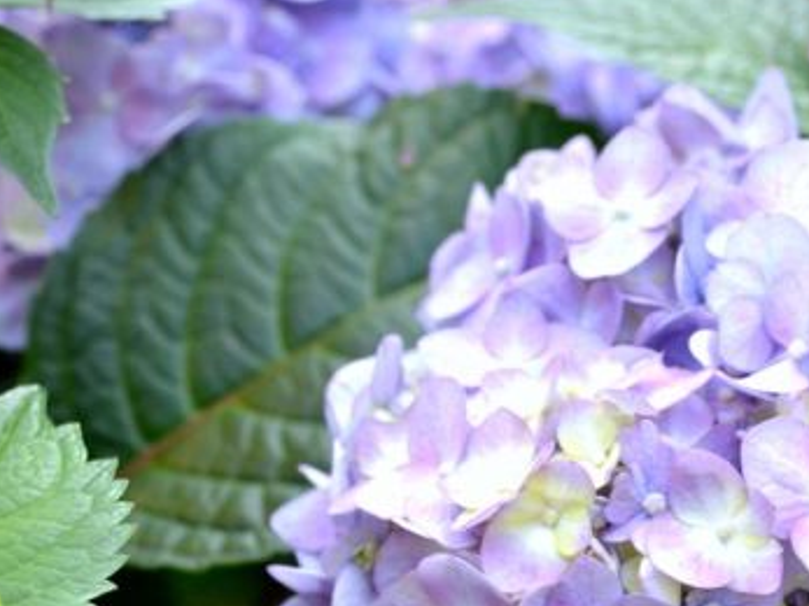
Operator: Tell me the distance from the camera to the large green leaf at <255, 301>. (in inches) Tell me briefly.
Robot: About 22.6 in from the camera.
